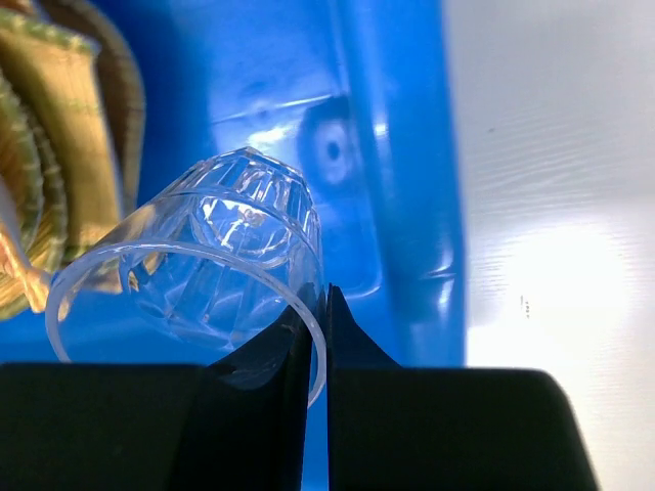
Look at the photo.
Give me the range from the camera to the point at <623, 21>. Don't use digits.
Twenty-one centimetres
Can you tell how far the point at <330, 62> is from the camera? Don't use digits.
Twenty-five centimetres
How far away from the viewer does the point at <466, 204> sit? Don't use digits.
Twenty-seven centimetres
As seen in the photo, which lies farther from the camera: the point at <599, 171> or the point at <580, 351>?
The point at <580, 351>
